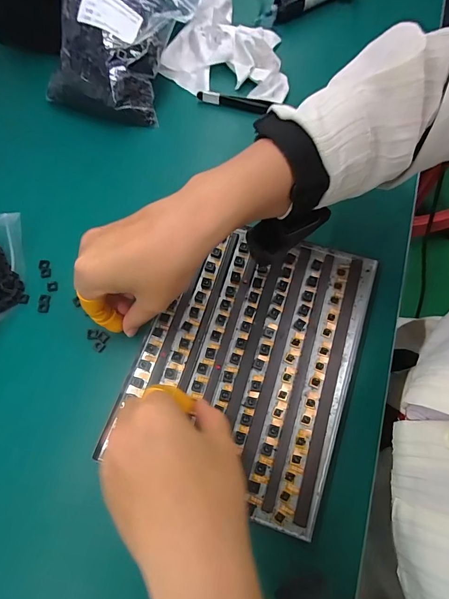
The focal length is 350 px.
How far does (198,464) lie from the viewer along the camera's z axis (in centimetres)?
16.4

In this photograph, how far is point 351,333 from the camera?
1.007 feet

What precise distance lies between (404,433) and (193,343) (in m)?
0.177

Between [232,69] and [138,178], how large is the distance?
169mm

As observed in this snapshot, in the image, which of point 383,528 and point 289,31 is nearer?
point 383,528

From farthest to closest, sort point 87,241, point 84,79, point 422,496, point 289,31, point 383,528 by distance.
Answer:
point 289,31 → point 84,79 → point 383,528 → point 87,241 → point 422,496

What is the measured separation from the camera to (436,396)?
19.5 centimetres

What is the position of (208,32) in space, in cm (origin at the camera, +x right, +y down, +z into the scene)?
(-2.0, -31.2, 46.5)

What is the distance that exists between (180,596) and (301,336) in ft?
0.703

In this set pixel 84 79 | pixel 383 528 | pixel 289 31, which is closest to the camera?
pixel 383 528

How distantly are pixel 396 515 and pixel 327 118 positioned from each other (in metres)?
0.262

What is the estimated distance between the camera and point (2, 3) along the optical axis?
1.495 feet

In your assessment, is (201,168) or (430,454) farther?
(201,168)

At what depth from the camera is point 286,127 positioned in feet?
0.793

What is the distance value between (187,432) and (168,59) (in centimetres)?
46.1

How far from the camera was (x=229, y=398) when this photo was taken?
0.282 metres

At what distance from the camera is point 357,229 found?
0.343 meters

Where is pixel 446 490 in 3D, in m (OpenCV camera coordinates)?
(0.127, 0.110, 0.185)

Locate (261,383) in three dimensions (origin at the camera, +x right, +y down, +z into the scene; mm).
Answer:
(32, 74, 288)

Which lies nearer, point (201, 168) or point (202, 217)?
point (202, 217)

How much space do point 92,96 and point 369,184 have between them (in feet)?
1.039

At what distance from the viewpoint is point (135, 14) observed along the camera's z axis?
0.411 meters

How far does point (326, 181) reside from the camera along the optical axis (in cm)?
24.7
